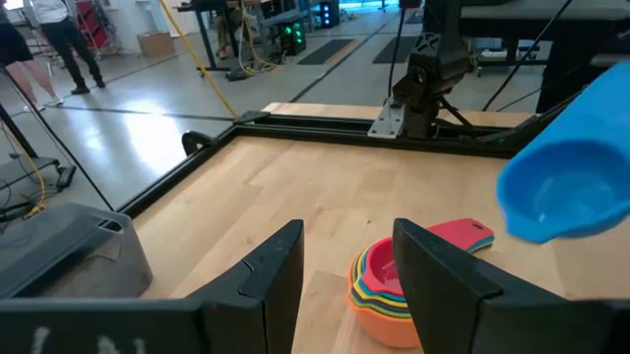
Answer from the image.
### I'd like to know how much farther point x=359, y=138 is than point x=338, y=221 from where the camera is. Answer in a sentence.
Relative to point x=338, y=221, point x=359, y=138 is further back by 15.4 centimeters.

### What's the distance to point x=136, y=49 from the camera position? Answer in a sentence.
From where the picture was taken, point x=136, y=49 is about 527.5 centimeters away.

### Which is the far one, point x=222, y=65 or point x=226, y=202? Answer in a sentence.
Of point x=222, y=65 and point x=226, y=202, the camera is farther from point x=222, y=65.

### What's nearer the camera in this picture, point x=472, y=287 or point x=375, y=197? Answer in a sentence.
The nearer to the camera, of point x=472, y=287 and point x=375, y=197, is point x=472, y=287.

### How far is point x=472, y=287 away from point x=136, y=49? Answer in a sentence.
The estimated distance from point x=136, y=49 to point x=472, y=287 is 643.1 centimeters.

